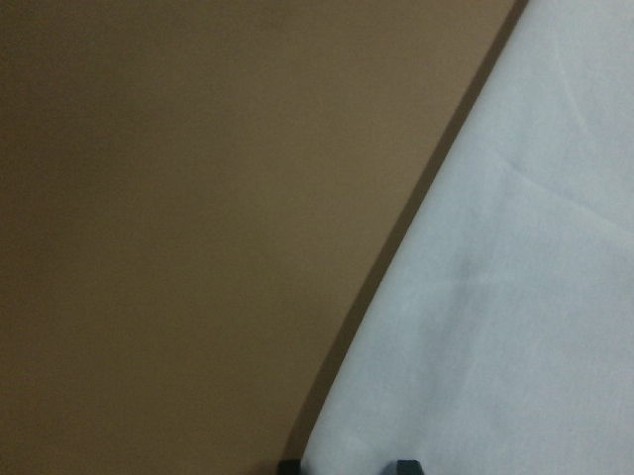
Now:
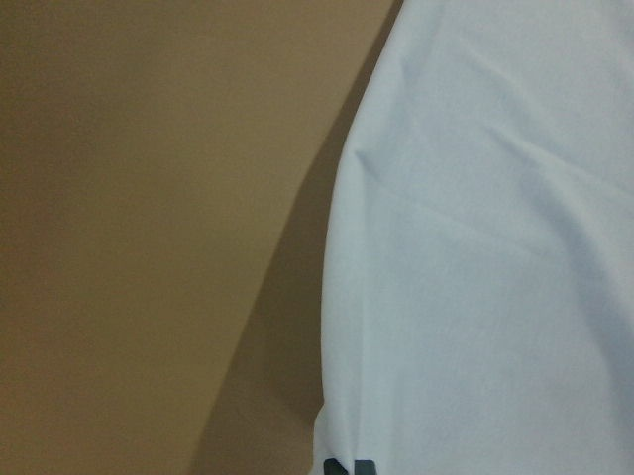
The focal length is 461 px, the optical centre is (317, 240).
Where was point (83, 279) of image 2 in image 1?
[91, 344]
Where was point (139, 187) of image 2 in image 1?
[174, 225]
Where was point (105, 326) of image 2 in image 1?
[115, 410]
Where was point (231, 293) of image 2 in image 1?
[285, 376]
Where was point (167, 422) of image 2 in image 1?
out of view
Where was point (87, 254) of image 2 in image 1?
[99, 311]
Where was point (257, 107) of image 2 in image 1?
[336, 128]
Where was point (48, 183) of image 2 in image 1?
[56, 212]
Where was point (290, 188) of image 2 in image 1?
[373, 239]
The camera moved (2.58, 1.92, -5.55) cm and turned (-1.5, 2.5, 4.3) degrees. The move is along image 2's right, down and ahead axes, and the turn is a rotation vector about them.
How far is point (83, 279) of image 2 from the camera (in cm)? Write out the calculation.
In image 1: (91, 344)
Lens distortion: small
Corrected for the turn = (91, 344) rotated by (1.5, -2.5, -4.3) degrees = (75, 351)
Disparity in y = 351 - 279 = 72 px
Pixels from centre = 351 - 240 = 111 px
Depth = (focal length * move down - pixels from centre * move ahead) / disparity = (461 * 1.92 - 111 * (-5.55)) / 72 = (885.12 - (-616.05)) / 72 = 1501.17 / 72 = 20.8 cm
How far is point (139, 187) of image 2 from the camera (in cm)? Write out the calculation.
In image 1: (174, 225)
Lens distortion: small
Corrected for the turn = (174, 225) rotated by (1.5, -2.5, -4.3) degrees = (150, 224)
Disparity in y = 224 - 187 = 37 px
Pixels from centre = 224 - 240 = -16 px
Depth = (focal length * move down - pixels from centre * move ahead) / disparity = (461 * 1.92 - (-16) * (-5.55)) / 37 = (885.12 - 88.8) / 37 = 796.32 / 37 = 21.5 cm
